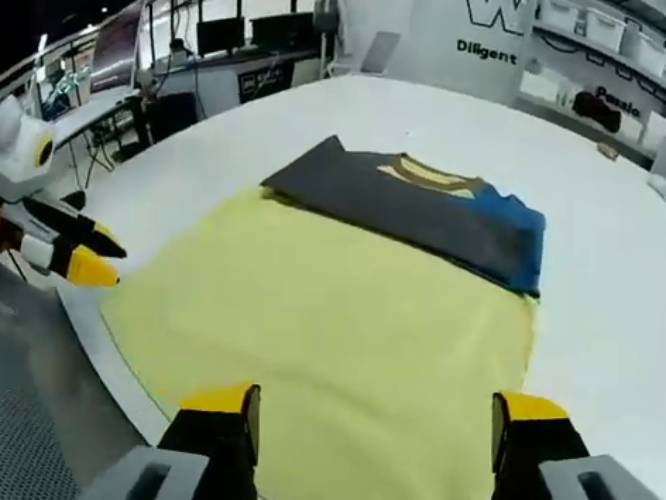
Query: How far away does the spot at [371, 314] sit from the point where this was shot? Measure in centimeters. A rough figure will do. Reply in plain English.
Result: It's roughly 23 centimetres from the lens.
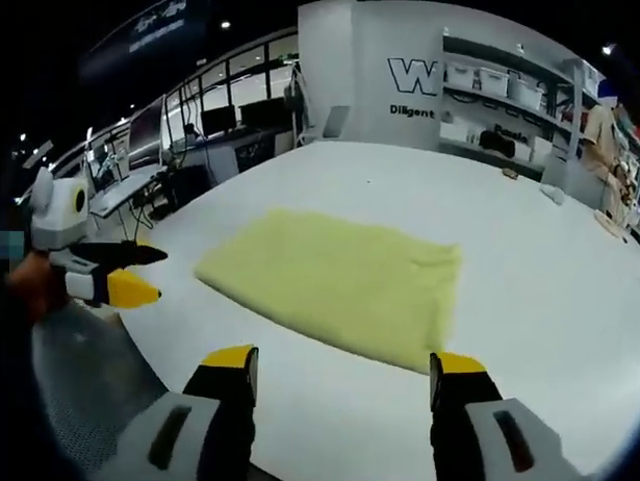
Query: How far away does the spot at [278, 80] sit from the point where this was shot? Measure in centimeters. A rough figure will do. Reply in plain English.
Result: It's roughly 297 centimetres from the lens.
